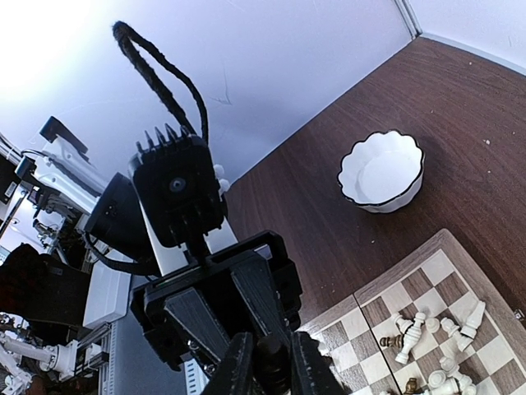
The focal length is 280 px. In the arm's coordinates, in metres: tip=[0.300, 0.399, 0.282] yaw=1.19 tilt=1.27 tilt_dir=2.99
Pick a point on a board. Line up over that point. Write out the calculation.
Board: at (437, 281)
Spot straight below the gripper: (405, 374)
Gap right in the image ≈ 0.061 m
Gap up in the image ≈ 0.091 m
Image right, in the arm's axes = (cos(yaw), sin(yaw)) = (cos(1.19), sin(1.19)) = (0.372, 0.928)
Image up, in the arm's axes = (-sin(yaw), cos(yaw)) = (-0.928, 0.372)
Move = gap right × image right + gap up × image up = 0.061 × (0.372, 0.928) + 0.091 × (-0.928, 0.372) = (-0.062, 0.090) m
New position = tip + move = (0.300, 0.399) + (-0.062, 0.090) = (0.238, 0.489) m
Distance to move = √((-0.062)² + 0.090²) = 0.109 m
Already lined up (within 0.02 m)? 0.109 ≥ 0.02, so no
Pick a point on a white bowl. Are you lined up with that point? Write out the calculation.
White bowl: at (382, 169)
Spot straight below the gripper: (405, 374)
Gap right in the image ≈ 0.048 m (measured parallel to the ground, though from here the point appears left of the landing spot)
Gap up in the image ≈ 0.303 m
Image right, in the arm's axes = (cos(yaw), sin(yaw)) = (cos(1.19), sin(1.19)) = (0.372, 0.928)
Image up, in the arm's axes = (-sin(yaw), cos(yaw)) = (-0.928, 0.372)
Move = gap right × image right + gap up × image up = 0.048 × (0.372, 0.928) + 0.303 × (-0.928, 0.372) = (-0.263, 0.157) m
New position = tip + move = (0.300, 0.399) + (-0.263, 0.157) = (0.037, 0.556) m
Distance to move = √((-0.263)² + 0.157²) = 0.306 m
Lined up (within 0.02 m)? 0.306 ≥ 0.02, so no
